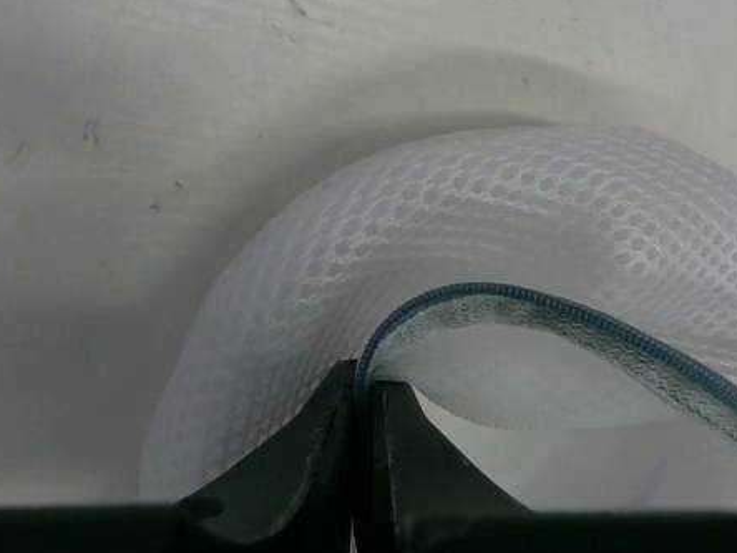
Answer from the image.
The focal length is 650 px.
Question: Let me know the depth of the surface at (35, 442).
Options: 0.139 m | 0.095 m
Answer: 0.139 m

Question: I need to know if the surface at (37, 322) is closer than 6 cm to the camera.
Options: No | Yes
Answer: No

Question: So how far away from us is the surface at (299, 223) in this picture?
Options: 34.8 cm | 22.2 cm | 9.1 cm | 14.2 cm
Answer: 14.2 cm

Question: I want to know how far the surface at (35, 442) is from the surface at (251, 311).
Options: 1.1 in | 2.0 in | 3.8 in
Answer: 2.0 in

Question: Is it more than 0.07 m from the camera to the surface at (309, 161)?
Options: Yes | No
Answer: Yes

